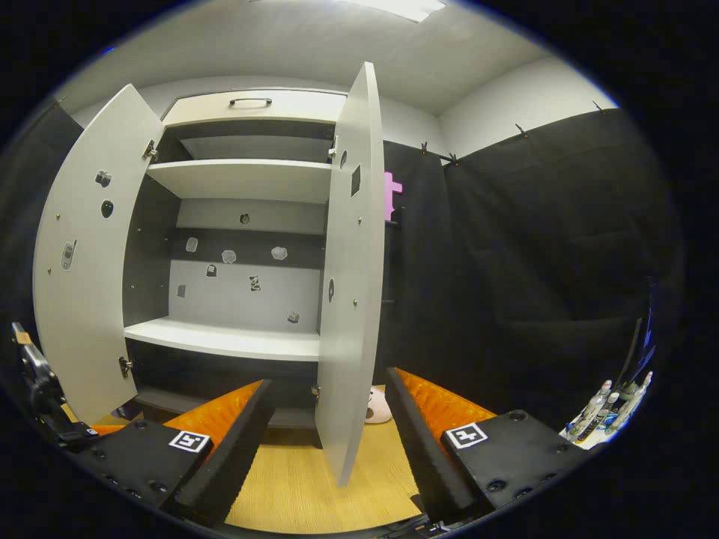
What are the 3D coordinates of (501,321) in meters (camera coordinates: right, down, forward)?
(0.691, 0.271, 0.982)

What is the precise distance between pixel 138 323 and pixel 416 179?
1415 mm

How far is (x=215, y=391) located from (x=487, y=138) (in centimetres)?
266.4

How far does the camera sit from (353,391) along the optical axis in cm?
26.0

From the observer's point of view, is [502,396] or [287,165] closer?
[287,165]

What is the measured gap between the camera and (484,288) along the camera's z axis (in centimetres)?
107.5

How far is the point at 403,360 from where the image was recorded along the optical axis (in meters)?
1.105

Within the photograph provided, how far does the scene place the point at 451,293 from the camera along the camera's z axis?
118.9 cm

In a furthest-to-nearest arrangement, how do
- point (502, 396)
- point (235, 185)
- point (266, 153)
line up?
point (502, 396) → point (266, 153) → point (235, 185)

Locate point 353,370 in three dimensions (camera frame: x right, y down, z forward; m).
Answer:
(-0.004, 0.140, 0.268)

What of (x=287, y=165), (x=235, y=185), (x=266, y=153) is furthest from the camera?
(x=266, y=153)

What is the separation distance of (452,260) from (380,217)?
3.492 ft

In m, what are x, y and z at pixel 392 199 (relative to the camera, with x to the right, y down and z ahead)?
(0.176, -0.399, 1.161)

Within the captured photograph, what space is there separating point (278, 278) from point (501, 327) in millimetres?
1020

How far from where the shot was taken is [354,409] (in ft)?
0.811

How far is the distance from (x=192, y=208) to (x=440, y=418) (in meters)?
0.920

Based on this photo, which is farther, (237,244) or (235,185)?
(237,244)

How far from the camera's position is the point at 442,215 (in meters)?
1.224

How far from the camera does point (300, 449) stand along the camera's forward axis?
1.695ft

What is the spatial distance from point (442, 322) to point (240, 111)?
1305 mm

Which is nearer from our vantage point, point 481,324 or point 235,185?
point 235,185

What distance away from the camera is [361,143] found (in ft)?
1.017

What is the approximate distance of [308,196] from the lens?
2.446ft
